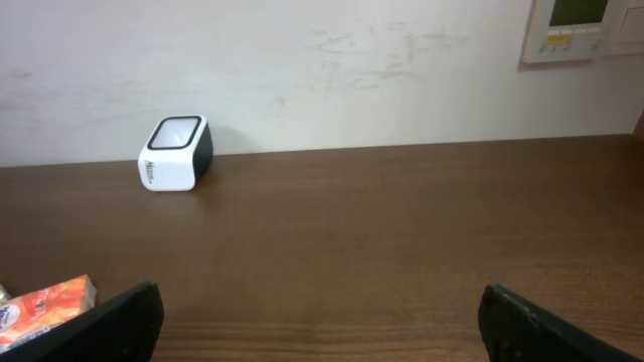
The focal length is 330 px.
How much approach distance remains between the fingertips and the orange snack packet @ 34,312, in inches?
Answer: 5.4 in
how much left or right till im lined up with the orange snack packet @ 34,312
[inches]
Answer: Left: 9.8 in
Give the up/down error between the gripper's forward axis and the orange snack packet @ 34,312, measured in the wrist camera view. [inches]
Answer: Down: 6.0 in
